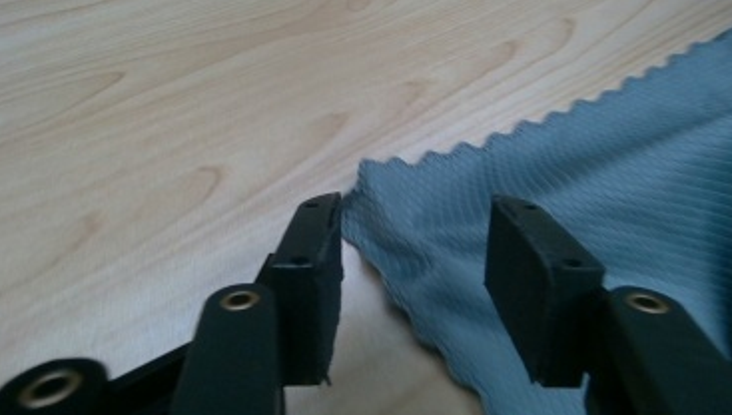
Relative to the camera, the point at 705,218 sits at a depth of 13.2 cm.
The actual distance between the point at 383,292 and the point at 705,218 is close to 10.2 cm.
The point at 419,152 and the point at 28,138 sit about 14.2 cm from each other.
